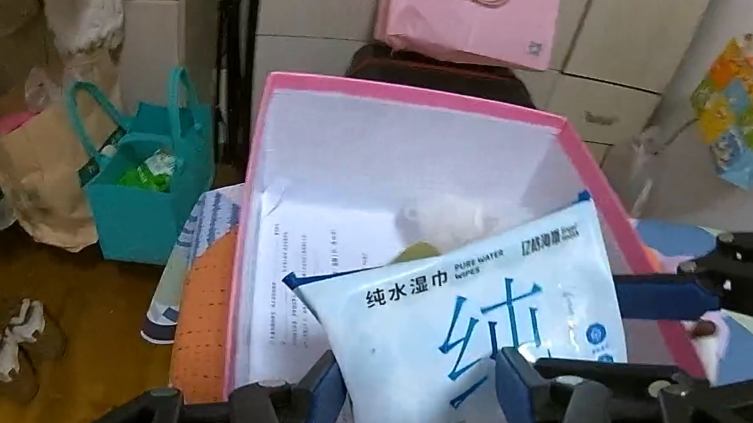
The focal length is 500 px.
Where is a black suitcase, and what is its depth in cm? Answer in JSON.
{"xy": [373, 64], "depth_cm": 85.2}
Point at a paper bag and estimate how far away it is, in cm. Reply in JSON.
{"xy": [38, 160], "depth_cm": 69.5}
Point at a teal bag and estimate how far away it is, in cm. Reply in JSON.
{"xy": [137, 223], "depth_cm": 77.5}
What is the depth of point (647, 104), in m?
1.22
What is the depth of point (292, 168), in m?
0.33
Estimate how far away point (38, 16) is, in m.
0.78
